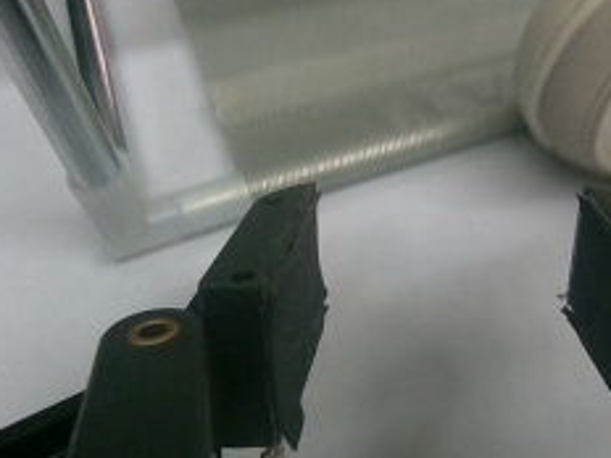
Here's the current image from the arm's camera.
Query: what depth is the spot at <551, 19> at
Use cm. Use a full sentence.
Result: From the lens, the spot at <551, 19> is about 11.5 centimetres away.
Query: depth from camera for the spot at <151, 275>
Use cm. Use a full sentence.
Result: The z-distance from the camera to the spot at <151, 275> is 14.4 centimetres.
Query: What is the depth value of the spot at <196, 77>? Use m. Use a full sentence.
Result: Looking through the camera, the spot at <196, 77> is about 0.180 metres away.
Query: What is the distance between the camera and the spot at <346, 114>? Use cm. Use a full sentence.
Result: From where the picture was taken, the spot at <346, 114> is about 16.5 centimetres away.
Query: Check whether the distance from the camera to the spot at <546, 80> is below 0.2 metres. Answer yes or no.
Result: Yes.
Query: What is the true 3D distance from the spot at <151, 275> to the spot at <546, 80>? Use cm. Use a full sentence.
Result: In the real scene, the spot at <151, 275> and the spot at <546, 80> are separated by 10.2 centimetres, point to point.
